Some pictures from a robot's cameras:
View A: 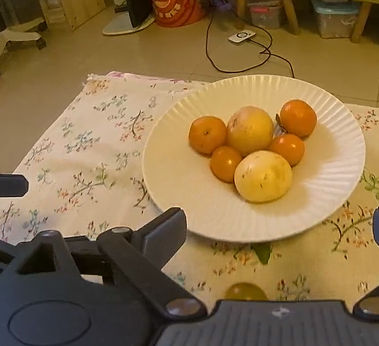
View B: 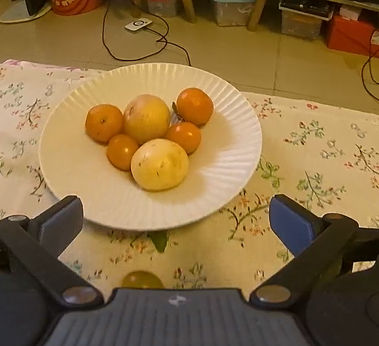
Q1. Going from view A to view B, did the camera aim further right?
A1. yes

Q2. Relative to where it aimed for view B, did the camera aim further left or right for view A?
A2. left

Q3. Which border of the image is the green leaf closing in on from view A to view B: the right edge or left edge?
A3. left edge

